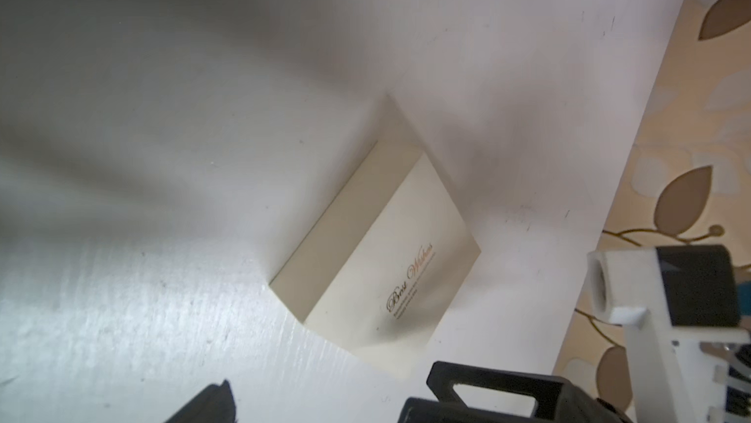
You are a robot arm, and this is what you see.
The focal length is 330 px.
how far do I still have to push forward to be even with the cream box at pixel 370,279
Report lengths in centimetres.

7.2 cm

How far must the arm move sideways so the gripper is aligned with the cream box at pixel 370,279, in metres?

left 0.012 m

